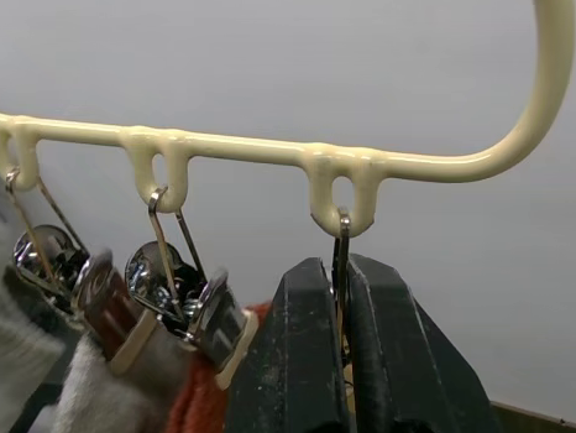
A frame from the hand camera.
In this image, the depth of pixel (519, 139) is roughly 8.6 cm.
The distance separating pixel (398, 170) and pixel (271, 345) is roughly 4.3 cm.
Pixel (271, 345) appears at a camera distance of 7.2 cm.
